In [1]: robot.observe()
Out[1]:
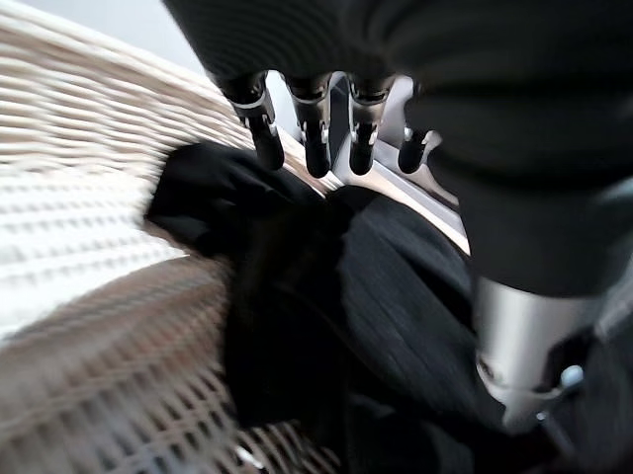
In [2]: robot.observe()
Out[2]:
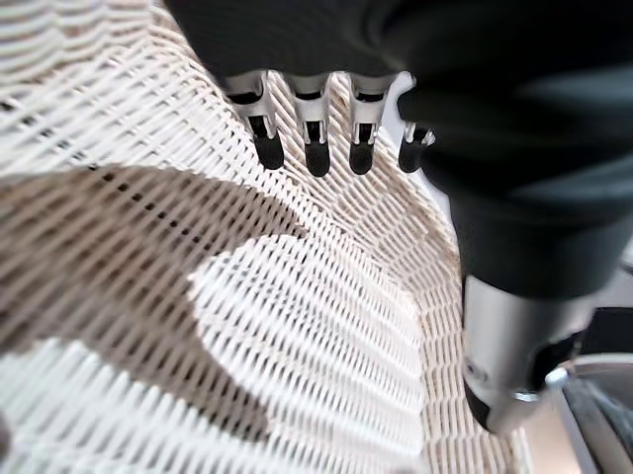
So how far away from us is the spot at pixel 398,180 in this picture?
~23 centimetres

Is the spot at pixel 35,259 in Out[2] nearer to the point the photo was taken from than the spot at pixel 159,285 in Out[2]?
yep

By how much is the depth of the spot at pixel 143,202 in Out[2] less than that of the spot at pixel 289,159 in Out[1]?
11 centimetres

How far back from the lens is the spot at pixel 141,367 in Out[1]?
~11 centimetres

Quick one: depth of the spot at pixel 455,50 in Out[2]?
~5 centimetres

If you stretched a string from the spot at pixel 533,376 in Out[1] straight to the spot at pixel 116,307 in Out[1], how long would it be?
~14 centimetres

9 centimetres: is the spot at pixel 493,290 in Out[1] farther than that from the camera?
nope

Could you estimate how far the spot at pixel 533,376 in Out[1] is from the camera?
~8 centimetres

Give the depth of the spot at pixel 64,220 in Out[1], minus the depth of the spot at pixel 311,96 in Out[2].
3 centimetres

